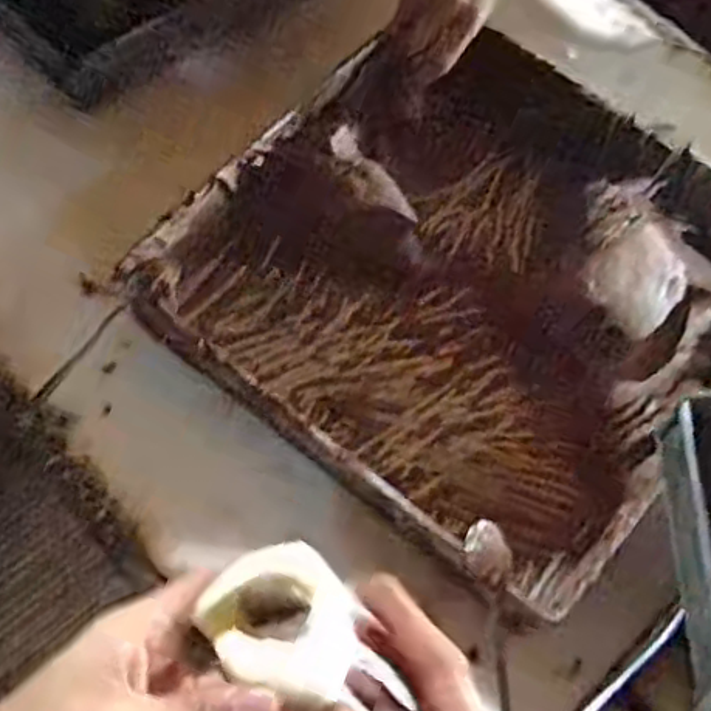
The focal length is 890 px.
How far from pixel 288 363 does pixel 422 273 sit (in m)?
0.152

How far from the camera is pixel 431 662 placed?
0.405 meters

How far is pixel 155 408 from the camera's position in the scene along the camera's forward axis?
721 millimetres

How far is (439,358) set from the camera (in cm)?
76.0

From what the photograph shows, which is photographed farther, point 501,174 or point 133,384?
point 501,174

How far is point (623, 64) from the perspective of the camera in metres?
0.939

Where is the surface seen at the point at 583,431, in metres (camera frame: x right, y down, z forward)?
(0.178, 0.061, 0.716)

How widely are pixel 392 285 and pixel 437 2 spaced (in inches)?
9.03

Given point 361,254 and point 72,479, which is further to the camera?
point 361,254

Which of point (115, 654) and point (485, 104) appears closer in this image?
point (115, 654)

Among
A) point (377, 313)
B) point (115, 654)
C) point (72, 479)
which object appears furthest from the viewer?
point (377, 313)

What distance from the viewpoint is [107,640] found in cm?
34.8

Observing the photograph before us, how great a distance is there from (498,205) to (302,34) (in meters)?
0.290

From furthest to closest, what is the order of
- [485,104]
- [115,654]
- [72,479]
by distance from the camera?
[485,104] → [72,479] → [115,654]

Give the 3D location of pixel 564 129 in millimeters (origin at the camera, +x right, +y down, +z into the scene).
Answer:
(185, -200, 840)

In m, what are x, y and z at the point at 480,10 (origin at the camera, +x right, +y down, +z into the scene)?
(0.099, -0.276, 0.761)

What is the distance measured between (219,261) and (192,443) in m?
0.160

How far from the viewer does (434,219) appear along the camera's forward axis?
82.1 cm

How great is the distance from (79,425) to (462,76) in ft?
1.553

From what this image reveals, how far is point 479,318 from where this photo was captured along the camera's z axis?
783 millimetres

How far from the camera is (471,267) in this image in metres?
0.806

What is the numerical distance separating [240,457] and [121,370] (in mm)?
120

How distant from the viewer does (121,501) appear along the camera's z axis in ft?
2.258
